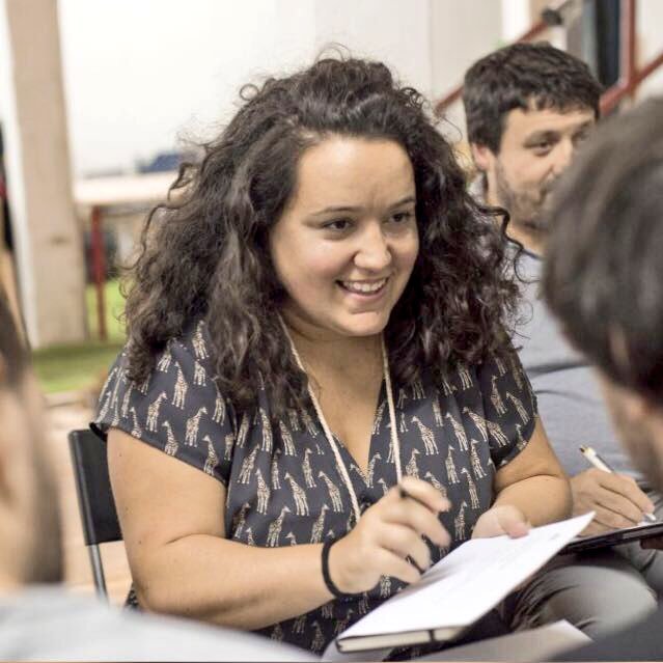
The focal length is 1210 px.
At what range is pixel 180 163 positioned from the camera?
2240mm

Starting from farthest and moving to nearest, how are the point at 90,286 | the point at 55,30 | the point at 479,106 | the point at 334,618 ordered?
the point at 90,286 → the point at 55,30 → the point at 479,106 → the point at 334,618

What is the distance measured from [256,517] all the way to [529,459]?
0.53 m

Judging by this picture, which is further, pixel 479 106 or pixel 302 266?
pixel 479 106

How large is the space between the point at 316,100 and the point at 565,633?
939 millimetres

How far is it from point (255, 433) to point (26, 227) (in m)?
5.30

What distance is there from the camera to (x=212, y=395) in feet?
6.31

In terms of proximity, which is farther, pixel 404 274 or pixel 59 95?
pixel 59 95

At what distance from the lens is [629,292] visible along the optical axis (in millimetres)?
930

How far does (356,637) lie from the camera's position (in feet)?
4.96

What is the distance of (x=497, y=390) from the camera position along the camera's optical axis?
214cm

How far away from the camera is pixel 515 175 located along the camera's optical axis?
3025mm

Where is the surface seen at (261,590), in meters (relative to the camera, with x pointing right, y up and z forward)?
(-0.10, -0.38, 1.77)

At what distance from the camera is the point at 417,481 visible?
163cm

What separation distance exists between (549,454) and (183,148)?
88cm

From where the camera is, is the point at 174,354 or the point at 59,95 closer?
the point at 174,354

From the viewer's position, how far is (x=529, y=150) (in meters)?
3.03

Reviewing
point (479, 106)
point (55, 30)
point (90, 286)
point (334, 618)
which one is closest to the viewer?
point (334, 618)

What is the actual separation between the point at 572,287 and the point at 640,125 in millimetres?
141

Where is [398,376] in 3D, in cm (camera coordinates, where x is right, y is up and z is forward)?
(12, -8, 210)

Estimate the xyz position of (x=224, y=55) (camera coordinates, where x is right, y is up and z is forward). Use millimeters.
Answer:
(-664, 1714, 7523)

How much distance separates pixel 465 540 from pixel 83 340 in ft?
17.8

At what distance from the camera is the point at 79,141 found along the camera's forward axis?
357 inches
